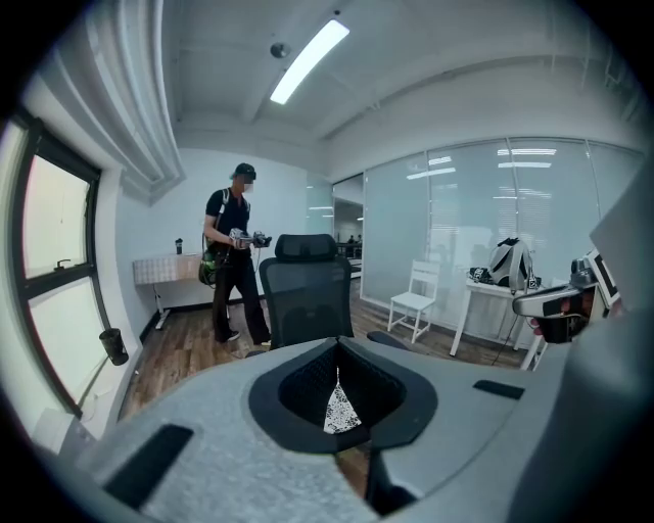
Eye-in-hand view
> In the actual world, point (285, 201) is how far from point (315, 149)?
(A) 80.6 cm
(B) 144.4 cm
B
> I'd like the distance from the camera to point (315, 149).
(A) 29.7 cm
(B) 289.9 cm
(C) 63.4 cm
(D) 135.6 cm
B
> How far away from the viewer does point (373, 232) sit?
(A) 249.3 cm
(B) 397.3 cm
A
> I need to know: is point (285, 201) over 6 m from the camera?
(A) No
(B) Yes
A
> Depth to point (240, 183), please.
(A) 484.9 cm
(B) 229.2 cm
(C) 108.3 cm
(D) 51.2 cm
C
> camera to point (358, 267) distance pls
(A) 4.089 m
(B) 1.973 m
A
